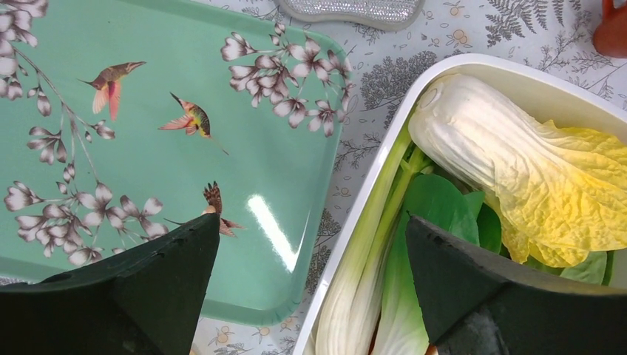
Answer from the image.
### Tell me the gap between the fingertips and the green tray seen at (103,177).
28.2 centimetres

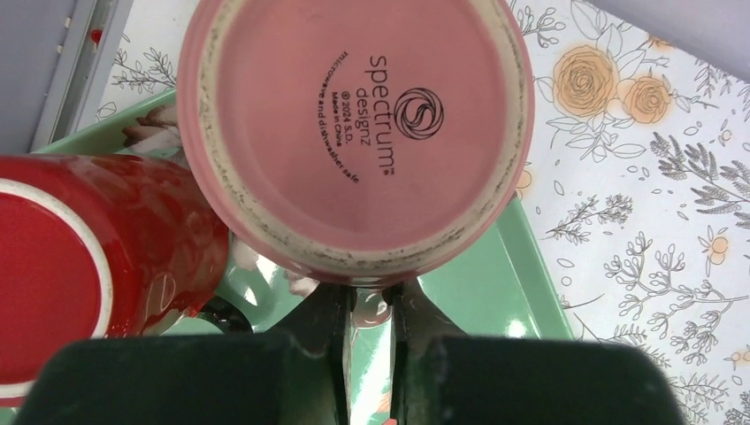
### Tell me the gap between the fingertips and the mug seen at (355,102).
7.3 centimetres

